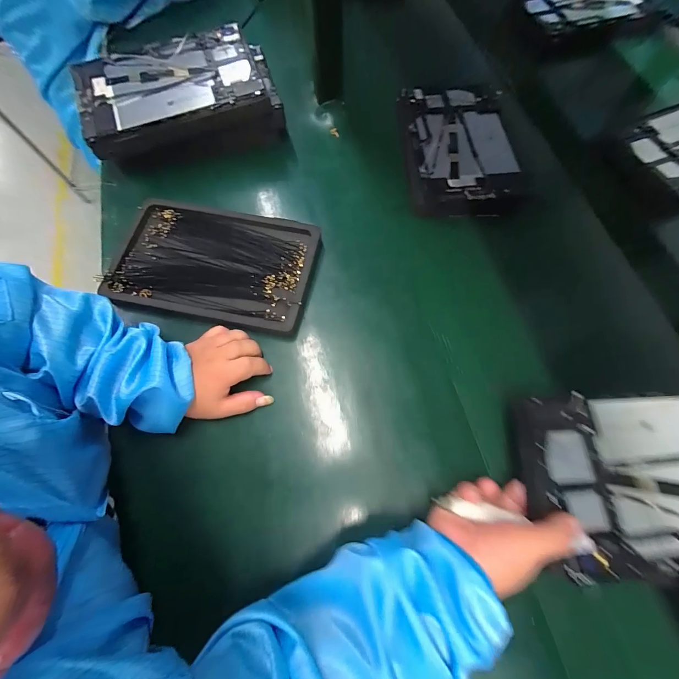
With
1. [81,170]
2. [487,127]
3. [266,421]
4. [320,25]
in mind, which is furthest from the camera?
[81,170]

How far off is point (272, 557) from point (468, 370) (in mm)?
282

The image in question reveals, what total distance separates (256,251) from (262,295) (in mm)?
65

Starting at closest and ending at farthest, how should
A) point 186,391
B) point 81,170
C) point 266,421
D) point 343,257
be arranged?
1. point 186,391
2. point 266,421
3. point 343,257
4. point 81,170

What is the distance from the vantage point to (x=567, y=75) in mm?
848

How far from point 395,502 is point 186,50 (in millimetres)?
661

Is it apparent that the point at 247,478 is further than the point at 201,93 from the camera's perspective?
No

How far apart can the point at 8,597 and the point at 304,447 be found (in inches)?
11.27

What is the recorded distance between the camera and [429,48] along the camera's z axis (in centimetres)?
80.4

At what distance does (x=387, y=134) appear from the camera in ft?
1.58

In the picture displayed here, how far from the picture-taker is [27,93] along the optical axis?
1.02m

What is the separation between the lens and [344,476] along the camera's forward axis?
0.34 meters

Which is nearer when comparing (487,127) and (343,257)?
(343,257)

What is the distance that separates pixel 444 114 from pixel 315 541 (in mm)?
610

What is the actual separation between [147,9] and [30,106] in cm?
77.8

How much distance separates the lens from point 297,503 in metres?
0.33

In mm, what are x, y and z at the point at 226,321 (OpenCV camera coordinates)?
(-134, -21, 384)

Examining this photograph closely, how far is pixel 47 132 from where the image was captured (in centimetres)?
113.2

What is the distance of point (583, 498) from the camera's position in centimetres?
28.4

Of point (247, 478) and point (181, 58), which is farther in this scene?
point (181, 58)

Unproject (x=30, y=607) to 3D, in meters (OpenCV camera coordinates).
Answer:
(-0.080, 0.069, 0.084)

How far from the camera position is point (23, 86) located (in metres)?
1.00

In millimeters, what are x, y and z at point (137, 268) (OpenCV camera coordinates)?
(-258, -90, 413)
